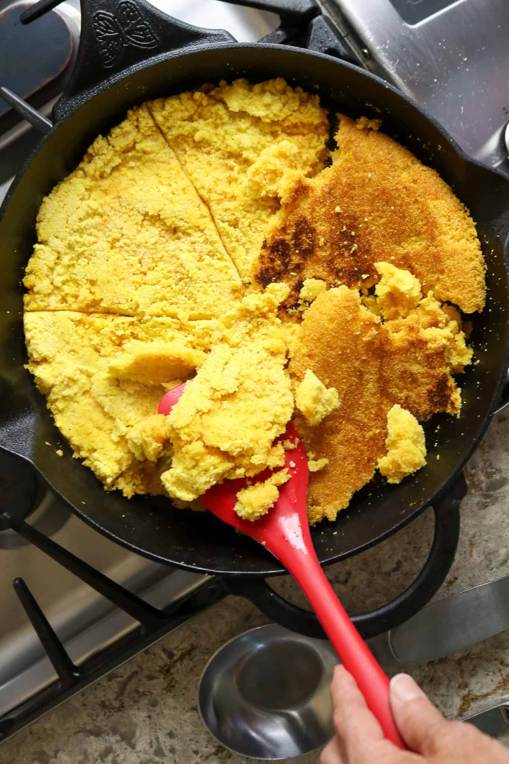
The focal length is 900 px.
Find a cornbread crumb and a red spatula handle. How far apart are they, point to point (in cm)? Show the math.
Cornbread crumb: at (402, 445), depth ≈ 52.2 cm
Red spatula handle: at (345, 639), depth ≈ 46.8 cm
Difference across the image ≈ 10.4 cm
Depth difference = 52.2 − 46.8 = 5.4 cm
Distance = √(difference across the image² + depth difference²) = √(10.4² + 5.4²) = 11.7 cm
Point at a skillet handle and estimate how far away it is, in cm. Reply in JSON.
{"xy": [387, 610], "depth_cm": 52.2}
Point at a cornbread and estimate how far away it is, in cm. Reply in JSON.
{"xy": [250, 297], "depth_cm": 51.7}
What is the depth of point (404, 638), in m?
0.57
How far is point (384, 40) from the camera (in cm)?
56.8
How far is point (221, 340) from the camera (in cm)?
52.1
